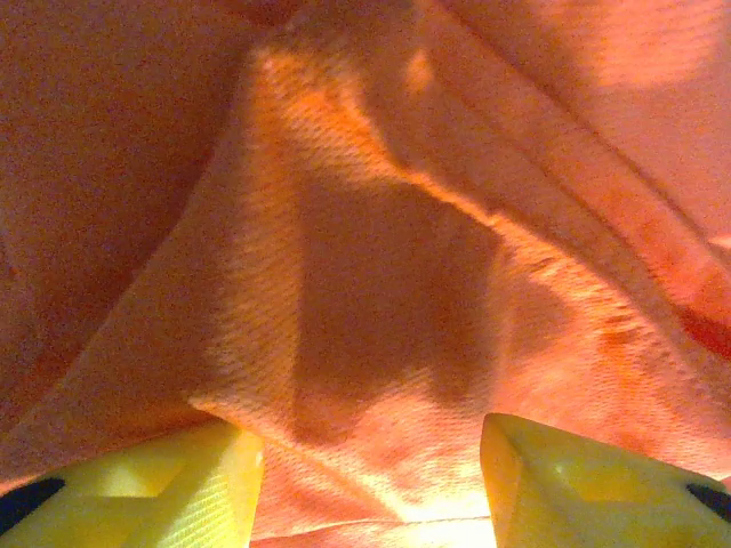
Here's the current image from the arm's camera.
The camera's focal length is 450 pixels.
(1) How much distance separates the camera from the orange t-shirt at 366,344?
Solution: Approximately 3.6 in
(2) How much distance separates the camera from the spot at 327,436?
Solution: Approximately 3.5 in
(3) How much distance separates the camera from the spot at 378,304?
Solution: Approximately 3.6 in
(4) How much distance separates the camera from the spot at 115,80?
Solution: Approximately 2.9 in
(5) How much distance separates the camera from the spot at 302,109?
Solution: Approximately 3.0 in
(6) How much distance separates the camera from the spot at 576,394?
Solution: Approximately 4.4 in
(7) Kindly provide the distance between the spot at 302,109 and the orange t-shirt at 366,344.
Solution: Approximately 1.8 in
